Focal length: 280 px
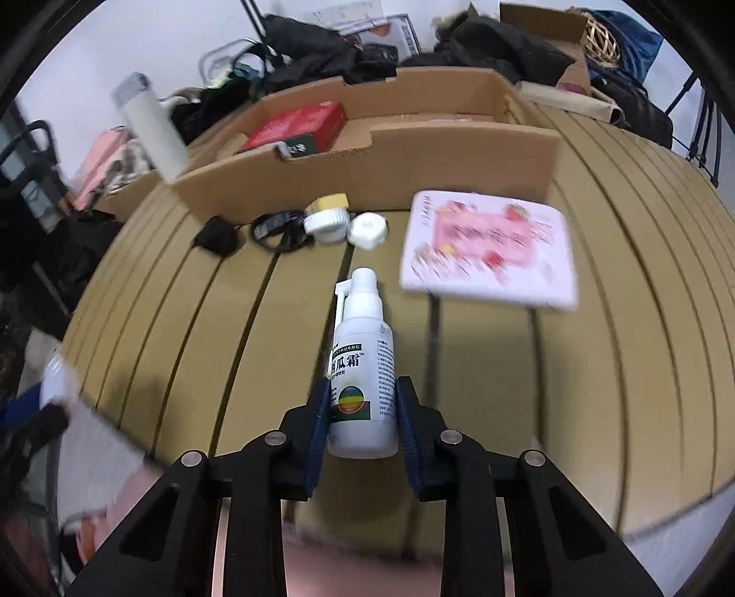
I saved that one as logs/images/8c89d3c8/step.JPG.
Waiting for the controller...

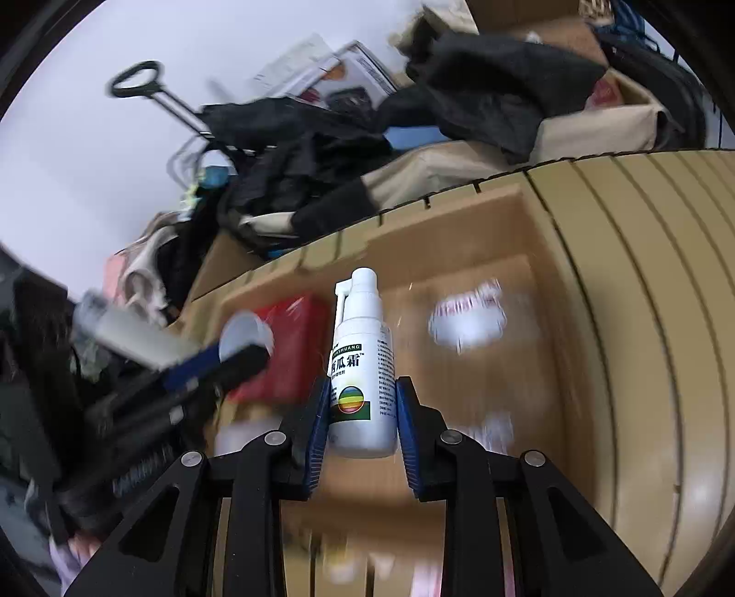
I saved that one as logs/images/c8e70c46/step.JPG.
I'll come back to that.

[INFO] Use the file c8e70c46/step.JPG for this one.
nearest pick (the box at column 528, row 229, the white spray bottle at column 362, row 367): the white spray bottle
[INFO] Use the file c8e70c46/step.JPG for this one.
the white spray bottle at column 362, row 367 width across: 3 cm
